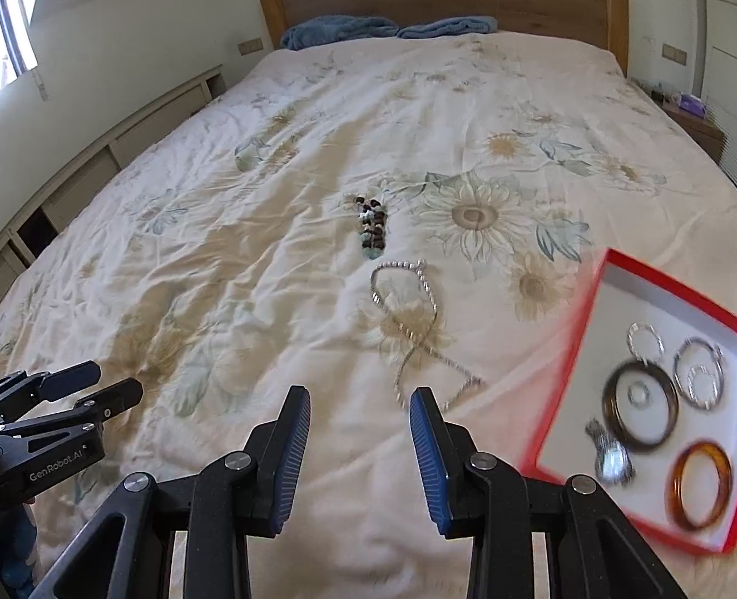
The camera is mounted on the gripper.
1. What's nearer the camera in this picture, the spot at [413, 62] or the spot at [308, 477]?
the spot at [308, 477]
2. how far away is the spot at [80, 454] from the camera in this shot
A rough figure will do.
108 millimetres
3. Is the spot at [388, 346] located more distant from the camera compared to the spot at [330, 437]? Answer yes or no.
yes
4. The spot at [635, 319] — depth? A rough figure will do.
239 millimetres
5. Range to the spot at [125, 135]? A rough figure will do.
1241 millimetres
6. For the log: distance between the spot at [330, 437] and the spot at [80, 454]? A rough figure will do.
171 millimetres
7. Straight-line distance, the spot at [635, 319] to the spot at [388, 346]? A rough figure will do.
227 millimetres
